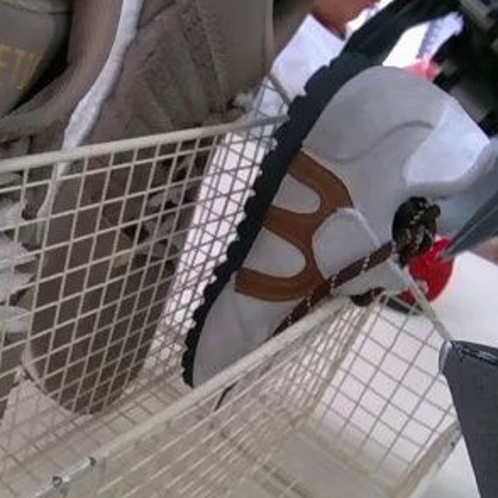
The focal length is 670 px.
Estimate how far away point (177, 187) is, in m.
0.275
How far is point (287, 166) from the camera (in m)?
0.245
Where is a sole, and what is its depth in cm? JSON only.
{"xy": [326, 82], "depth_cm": 23.7}
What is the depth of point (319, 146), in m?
0.238
